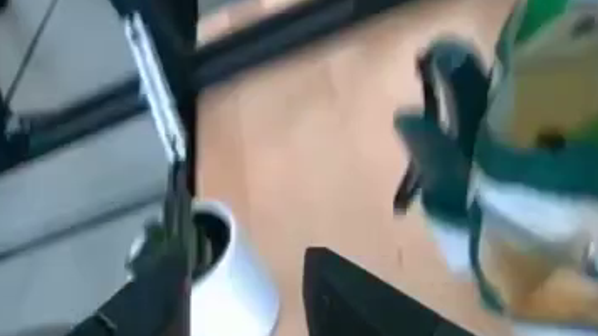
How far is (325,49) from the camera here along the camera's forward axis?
561 mm

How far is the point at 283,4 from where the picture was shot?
65.5 cm

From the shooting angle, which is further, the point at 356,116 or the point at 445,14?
the point at 445,14

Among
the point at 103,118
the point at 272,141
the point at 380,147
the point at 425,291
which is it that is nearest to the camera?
the point at 425,291

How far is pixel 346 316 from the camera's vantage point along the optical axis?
85 mm

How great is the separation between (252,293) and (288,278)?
0.05m

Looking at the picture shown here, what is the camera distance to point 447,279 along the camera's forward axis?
334mm

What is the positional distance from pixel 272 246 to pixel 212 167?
125 millimetres

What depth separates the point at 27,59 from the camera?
3285mm

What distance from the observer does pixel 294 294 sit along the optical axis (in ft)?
1.18

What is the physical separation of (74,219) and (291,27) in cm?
159.2

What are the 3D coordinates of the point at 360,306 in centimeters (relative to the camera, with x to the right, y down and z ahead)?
(0.9, 2.0, 8.2)

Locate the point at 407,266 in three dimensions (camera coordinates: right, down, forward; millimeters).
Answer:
(64, 60, 349)

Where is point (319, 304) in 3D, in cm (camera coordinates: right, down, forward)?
(0.3, 2.4, 9.7)

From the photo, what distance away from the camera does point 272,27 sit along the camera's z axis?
1.965 ft

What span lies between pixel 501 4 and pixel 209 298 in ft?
1.22

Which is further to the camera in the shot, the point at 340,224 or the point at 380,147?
the point at 380,147

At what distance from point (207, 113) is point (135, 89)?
11.3cm

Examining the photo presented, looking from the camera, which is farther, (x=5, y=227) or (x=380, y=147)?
(x=5, y=227)

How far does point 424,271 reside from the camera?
34.2 centimetres

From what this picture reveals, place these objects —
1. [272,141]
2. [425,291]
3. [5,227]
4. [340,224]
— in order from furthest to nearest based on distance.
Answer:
[5,227] → [272,141] → [340,224] → [425,291]

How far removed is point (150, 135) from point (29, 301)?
140.4 cm

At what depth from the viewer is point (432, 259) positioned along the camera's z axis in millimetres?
346
